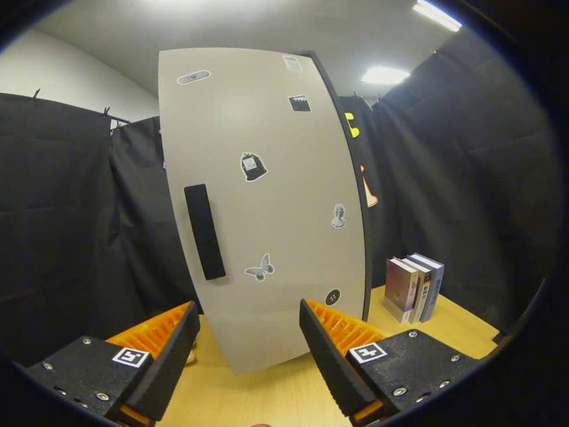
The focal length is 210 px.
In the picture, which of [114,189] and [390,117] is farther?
[390,117]

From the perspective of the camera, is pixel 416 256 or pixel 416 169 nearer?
pixel 416 256

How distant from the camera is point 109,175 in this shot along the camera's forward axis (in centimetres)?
87.5

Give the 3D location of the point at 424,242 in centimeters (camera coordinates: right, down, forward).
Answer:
(82.5, 18.4, 104.9)

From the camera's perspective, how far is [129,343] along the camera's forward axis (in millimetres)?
67

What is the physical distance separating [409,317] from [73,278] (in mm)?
1291

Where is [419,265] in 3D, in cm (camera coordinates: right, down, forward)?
(42.9, 18.0, 56.3)

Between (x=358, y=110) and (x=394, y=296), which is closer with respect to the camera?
(x=394, y=296)

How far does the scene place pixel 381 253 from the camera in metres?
1.244

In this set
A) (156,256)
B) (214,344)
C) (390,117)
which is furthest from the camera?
(390,117)

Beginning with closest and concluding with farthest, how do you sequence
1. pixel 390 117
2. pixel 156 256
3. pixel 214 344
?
pixel 214 344 → pixel 156 256 → pixel 390 117

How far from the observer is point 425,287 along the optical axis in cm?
50.8

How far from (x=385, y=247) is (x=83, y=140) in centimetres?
190.3

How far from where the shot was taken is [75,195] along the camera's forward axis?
630 mm

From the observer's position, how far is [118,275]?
0.771 metres

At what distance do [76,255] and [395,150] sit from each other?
190.8 cm

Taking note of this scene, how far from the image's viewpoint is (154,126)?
1.090 metres

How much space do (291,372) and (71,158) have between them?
134.6 cm

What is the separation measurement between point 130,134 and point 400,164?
1.751 meters

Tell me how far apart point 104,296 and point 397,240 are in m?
1.672

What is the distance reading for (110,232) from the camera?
31.68 inches

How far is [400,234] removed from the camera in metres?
1.274

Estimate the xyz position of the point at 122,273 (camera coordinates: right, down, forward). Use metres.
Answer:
(-0.779, 0.347, 0.797)
